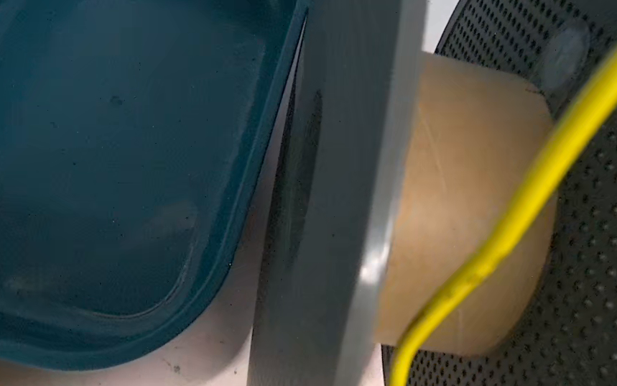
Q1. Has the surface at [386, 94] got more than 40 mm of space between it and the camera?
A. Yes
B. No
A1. A

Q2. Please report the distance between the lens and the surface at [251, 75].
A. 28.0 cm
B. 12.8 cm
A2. A

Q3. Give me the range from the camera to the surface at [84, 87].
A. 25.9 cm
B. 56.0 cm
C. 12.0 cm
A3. A

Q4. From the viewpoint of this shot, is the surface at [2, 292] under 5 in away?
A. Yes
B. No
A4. B

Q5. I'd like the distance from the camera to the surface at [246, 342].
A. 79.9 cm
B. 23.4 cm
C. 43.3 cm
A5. B

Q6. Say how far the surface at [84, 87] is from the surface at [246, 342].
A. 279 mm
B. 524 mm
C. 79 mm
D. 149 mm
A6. D

